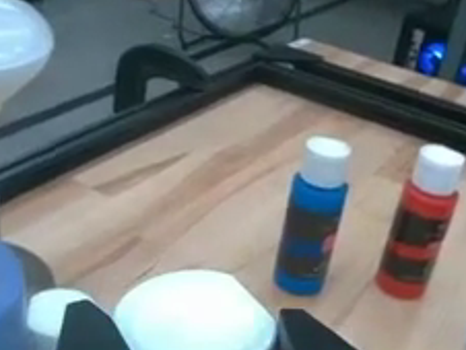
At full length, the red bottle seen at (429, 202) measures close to 10.2 cm.
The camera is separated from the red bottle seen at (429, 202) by 39.9 cm.
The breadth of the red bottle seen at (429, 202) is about 3.1 cm.
